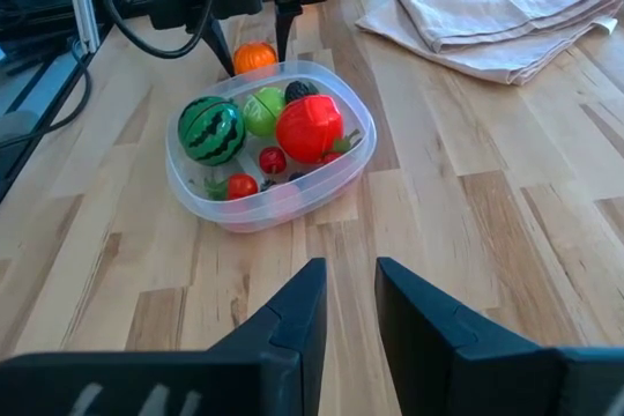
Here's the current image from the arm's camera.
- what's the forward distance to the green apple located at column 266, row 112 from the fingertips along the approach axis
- Roughly 23.0 cm.
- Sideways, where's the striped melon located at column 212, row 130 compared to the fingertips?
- Left 9.8 cm.
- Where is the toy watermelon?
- The toy watermelon is in the clear plastic container, next to a green fruit.
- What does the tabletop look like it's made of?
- Light wood strips
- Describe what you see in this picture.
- A gripper's dark jaws point at a clear container of toy fruits and vegetables on a wooden tabletop, with a folded cloth and some cables nearby.
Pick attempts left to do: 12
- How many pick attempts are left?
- 12 pick attempts
